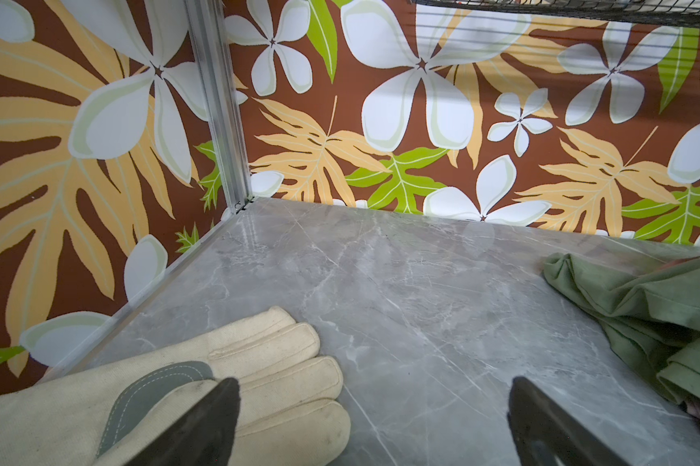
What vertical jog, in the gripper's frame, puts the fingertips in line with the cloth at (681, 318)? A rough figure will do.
Down 6 centimeters
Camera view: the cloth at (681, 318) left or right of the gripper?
Right
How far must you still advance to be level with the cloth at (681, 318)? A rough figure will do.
11 centimeters
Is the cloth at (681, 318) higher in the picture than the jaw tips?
Yes
